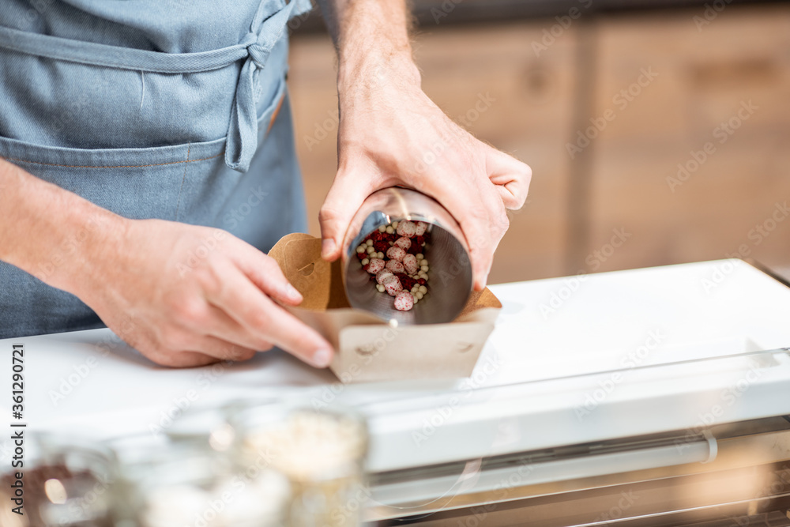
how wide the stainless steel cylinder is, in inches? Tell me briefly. It's about 3.7 in across.
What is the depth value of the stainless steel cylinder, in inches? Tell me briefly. The depth is 27.9 in.
